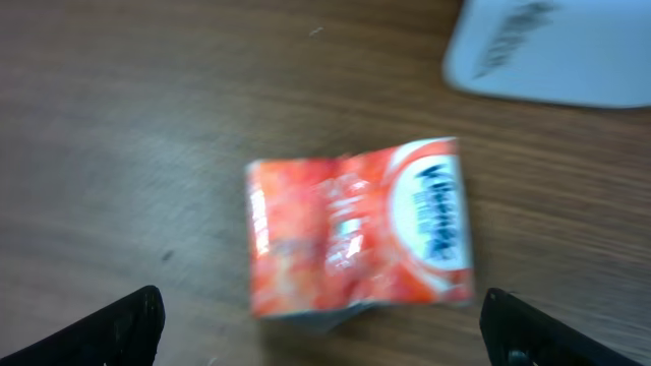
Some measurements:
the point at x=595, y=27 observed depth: 10.0 cm
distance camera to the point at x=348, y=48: 15.5 cm
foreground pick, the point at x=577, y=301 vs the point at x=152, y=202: the point at x=577, y=301
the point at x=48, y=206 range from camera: 15.3 cm
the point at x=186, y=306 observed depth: 13.7 cm
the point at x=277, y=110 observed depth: 15.2 cm
